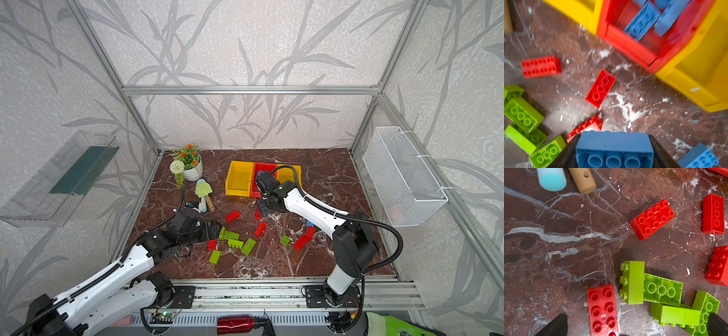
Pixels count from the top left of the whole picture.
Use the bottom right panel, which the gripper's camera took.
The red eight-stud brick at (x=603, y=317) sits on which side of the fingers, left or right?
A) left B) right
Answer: A)
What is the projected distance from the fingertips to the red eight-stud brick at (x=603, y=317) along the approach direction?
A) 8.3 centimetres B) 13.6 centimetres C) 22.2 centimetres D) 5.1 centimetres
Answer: D)
